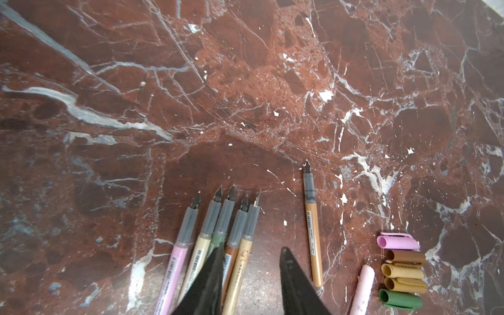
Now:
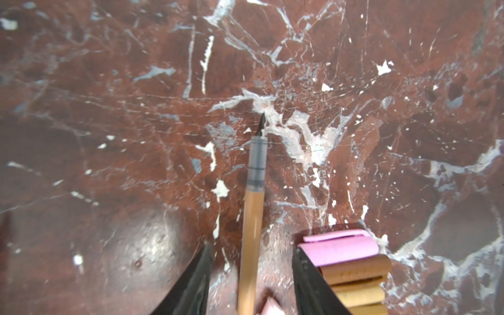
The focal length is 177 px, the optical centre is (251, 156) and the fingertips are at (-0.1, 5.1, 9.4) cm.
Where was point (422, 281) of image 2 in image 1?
[440, 277]
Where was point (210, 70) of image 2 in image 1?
[342, 141]
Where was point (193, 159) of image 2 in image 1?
[333, 181]
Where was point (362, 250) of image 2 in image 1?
[411, 244]
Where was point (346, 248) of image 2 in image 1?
[403, 241]
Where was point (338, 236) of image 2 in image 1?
[397, 234]
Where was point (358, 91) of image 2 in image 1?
[400, 160]
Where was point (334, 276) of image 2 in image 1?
[398, 256]
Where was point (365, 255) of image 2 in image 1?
[412, 248]
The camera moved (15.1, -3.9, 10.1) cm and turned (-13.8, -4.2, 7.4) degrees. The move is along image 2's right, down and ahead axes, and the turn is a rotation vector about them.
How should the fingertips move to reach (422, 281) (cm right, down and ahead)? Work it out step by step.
Match in image 1: (440, 277)
Lens distortion: small
Without the rotation = (440, 277) rotated by (13.8, 4.2, -7.4) degrees = (457, 206)
Disparity in y = 206 − 281 = -75 px
Pixels from centre = 206 − 156 = 50 px
Depth = (focal length × move down − pixels from centre × move ahead) / disparity = (177 × (-3.9) − 50 × 10.1) / (-75) = (-690.3 − 505) / (-75) = -1195.3 / (-75) = 15.9 cm
Right of the camera ≈ 15.4 cm
Down from the camera ≈ 10.5 cm
Offset = (right, down, depth) − fingertips = (15.4, 10.5, 15.9) − (-0.1, 5.1, 9.4) = (15.5, 5.4, 6.5) cm
If I closed now, would that point be between the fingertips? no
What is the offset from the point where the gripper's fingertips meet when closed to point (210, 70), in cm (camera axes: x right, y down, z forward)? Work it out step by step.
Match in image 1: (342, 141)
Lens distortion: small
Without the rotation = (342, 141) rotated by (13.8, 4.2, -7.4) degrees = (359, 81)
Disparity in x = 359 − 210 = 149 px
Pixels from centre = 359 − 251 = 108 px
Depth = (focal length × move right − pixels from centre × move ahead) / disparity = (177 × 15.1 − 108 × 10.1) / 149 = (2672.7 − 1090.8) / 149 = 1581.9 / 149 = 10.6 cm
Right of the camera ≈ -2.5 cm
Down from the camera ≈ -4.8 cm
Offset = (right, down, depth) − fingertips = (-2.5, -4.8, 10.6) − (-0.1, 5.1, 9.4) = (-2.4, -9.9, 1.2) cm
If I closed now, would that point be between the fingertips? no
